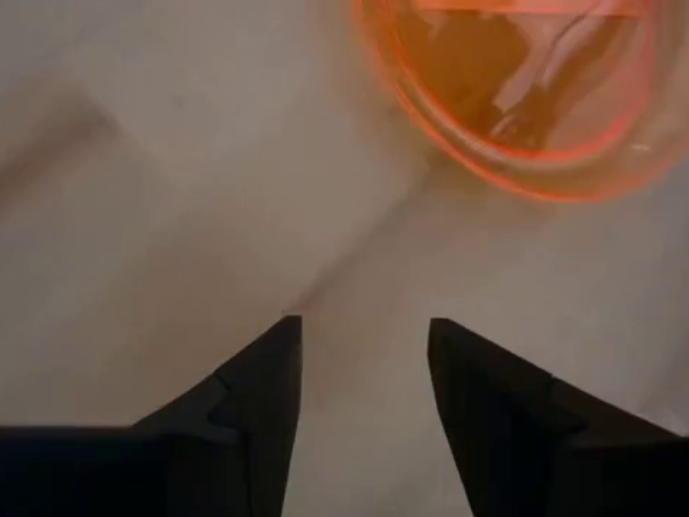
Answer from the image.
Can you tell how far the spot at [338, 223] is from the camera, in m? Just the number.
0.149
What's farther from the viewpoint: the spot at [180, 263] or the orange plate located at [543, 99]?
orange plate located at [543, 99]
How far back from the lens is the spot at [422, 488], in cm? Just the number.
15.9
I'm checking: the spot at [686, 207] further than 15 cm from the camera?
yes
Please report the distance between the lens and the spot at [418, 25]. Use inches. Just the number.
6.3
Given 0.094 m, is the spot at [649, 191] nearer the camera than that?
no
